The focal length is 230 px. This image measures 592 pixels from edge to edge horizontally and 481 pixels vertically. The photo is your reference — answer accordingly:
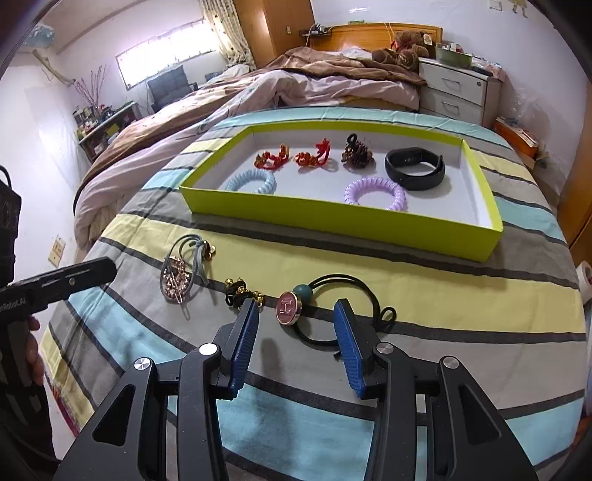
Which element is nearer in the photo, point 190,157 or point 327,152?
point 327,152

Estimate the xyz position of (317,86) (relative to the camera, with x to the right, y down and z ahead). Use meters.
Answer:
(0.097, -0.683, 0.778)

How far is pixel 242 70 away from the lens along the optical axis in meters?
1.965

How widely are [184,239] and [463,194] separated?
0.274 meters

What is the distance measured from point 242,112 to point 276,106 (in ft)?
0.573

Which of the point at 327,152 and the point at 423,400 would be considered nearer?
the point at 423,400

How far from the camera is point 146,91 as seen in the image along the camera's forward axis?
1746 millimetres

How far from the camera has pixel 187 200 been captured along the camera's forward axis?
0.210 meters

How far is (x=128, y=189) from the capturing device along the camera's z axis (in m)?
0.563

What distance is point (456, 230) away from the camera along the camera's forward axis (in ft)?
0.388

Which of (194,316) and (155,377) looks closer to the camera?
(155,377)

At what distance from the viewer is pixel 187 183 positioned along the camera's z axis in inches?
8.32

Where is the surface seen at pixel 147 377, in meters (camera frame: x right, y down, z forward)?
(-0.049, 0.043, 0.056)

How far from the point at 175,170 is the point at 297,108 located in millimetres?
248

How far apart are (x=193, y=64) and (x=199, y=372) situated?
3115mm

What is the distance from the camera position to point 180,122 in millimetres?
699

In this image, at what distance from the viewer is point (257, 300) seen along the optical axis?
145 mm

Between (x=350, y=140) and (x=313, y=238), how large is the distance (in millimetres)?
104

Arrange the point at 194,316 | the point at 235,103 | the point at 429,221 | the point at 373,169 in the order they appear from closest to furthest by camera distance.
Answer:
the point at 429,221 → the point at 194,316 → the point at 373,169 → the point at 235,103

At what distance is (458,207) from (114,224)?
41.5 centimetres

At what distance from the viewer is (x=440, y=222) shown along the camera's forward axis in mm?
119

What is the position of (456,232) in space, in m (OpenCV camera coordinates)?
(0.104, -0.010, 0.119)

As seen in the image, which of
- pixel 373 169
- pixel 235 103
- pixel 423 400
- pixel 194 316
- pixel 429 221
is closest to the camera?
pixel 423 400
